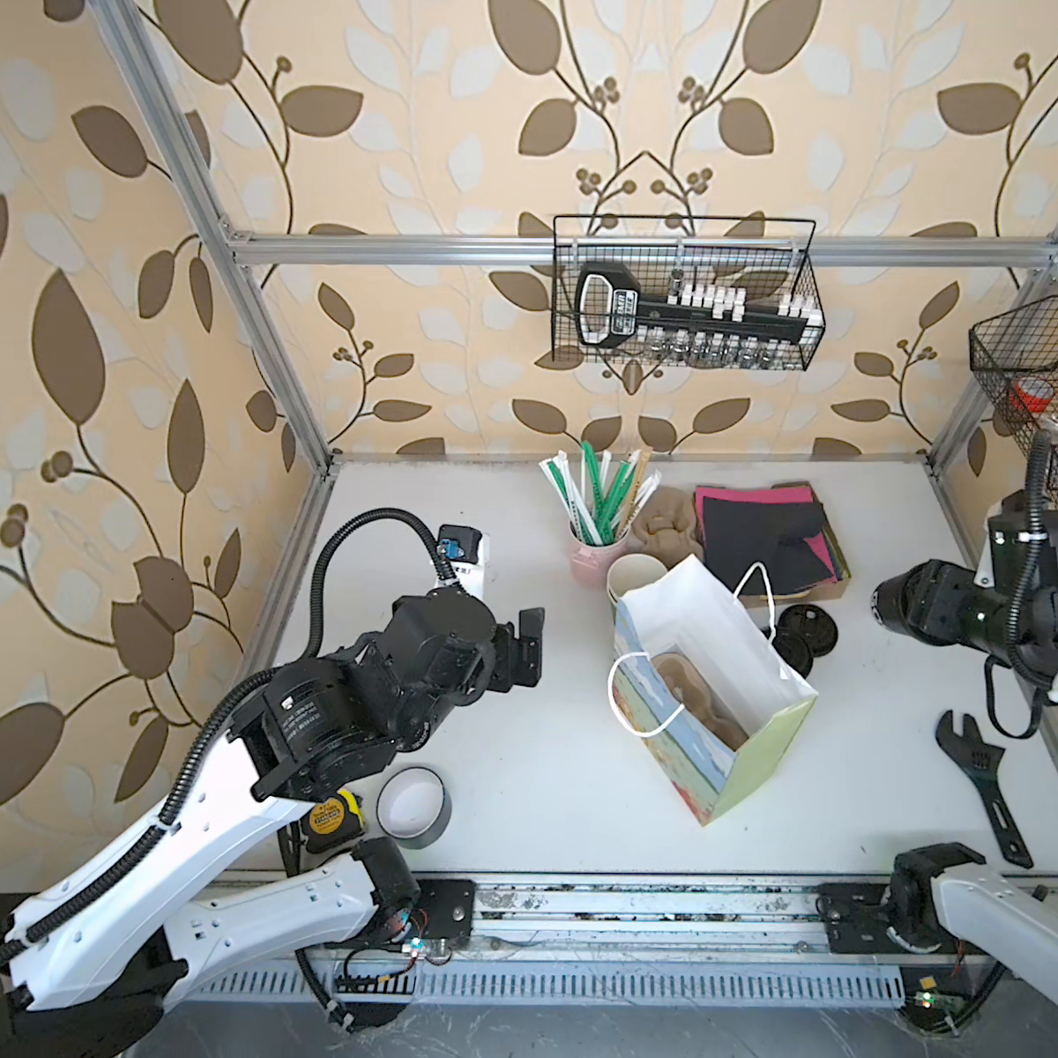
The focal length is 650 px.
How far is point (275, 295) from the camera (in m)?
1.01
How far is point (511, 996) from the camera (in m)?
0.71
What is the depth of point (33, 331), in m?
0.64
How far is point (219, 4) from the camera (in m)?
0.73
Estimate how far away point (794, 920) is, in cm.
76.2
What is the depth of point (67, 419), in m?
0.68
